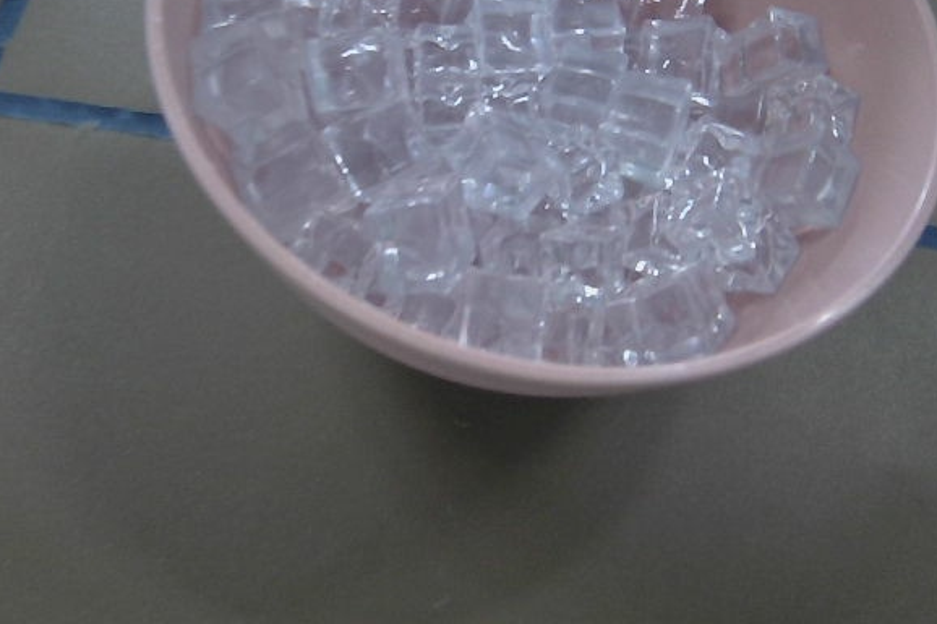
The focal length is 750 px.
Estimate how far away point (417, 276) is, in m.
0.189
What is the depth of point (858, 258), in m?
0.181
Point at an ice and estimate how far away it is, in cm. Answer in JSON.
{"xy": [503, 315], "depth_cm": 18.6}
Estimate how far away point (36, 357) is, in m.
0.232
